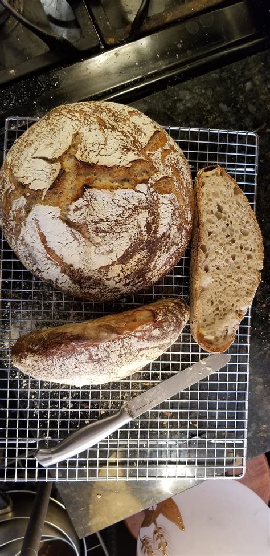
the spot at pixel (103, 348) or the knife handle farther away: the knife handle
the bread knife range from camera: 0.66 m
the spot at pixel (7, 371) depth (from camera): 0.71 m
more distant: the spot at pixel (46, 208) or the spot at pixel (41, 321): the spot at pixel (41, 321)
